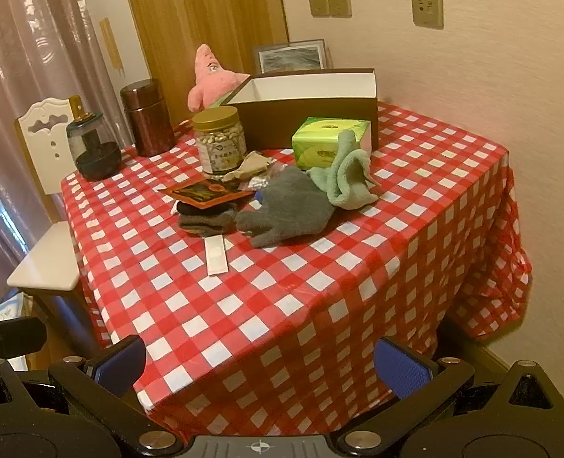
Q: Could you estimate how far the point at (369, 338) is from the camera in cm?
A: about 55.7 cm
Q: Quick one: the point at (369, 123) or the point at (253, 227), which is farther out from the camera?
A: the point at (369, 123)
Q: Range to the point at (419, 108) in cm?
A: about 85.3 cm
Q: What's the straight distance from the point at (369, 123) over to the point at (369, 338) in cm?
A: about 39.8 cm
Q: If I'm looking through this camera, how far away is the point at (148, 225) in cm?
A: about 62.2 cm
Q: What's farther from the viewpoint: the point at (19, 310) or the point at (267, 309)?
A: the point at (19, 310)
